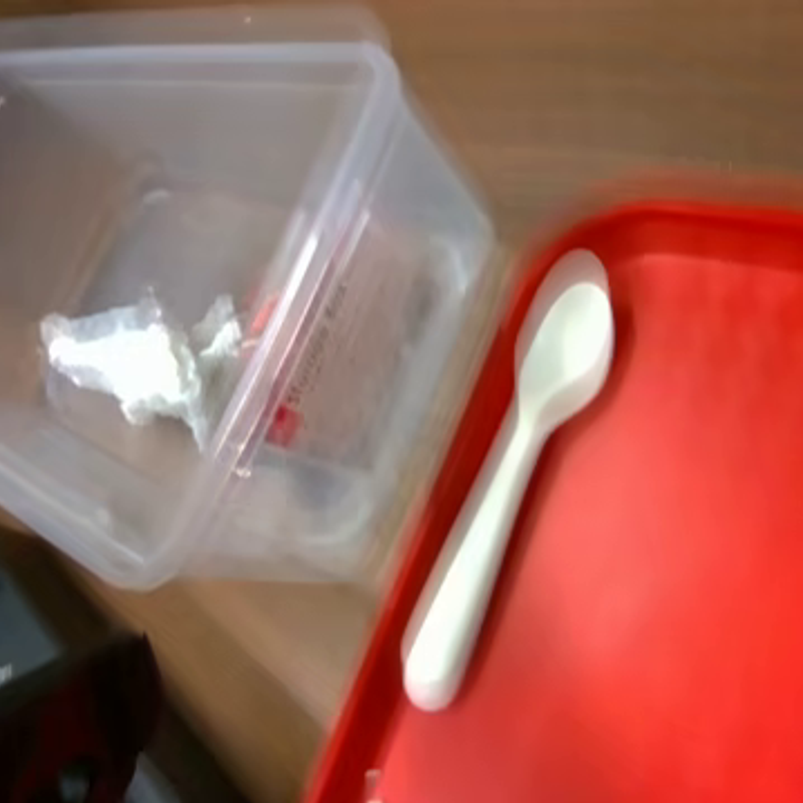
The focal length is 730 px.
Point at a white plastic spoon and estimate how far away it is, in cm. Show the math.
Pixel: (569, 334)
Edge pixels: (428, 710), (598, 260)
Apparent size = √((598 - 428)² + (710 - 260)²) = 481 px
Real size ≈ 17.0 cm
Distance = focal length × real size / apparent size = 730 × 17.0 / 481 = 25.8 cm
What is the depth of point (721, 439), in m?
0.235
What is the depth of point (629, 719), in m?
0.222
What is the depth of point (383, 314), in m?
0.244
